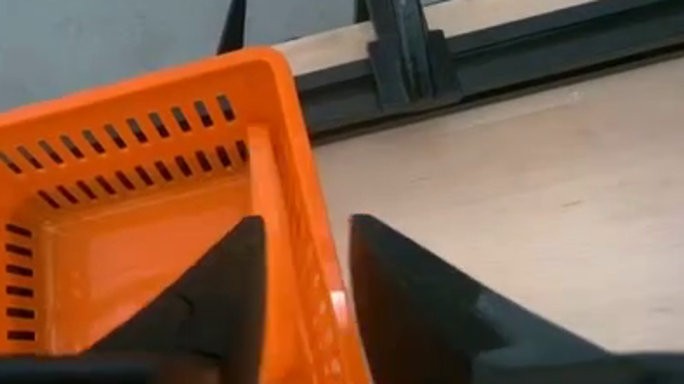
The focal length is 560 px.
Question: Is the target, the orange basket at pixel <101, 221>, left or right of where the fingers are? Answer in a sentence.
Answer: To reach the orange basket at pixel <101, 221>, the hand has to go left.

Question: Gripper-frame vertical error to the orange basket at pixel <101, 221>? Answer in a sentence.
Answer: The TCP, moving up or down in the gripper frame to center on the orange basket at pixel <101, 221>, needs to go 4.0 cm down.

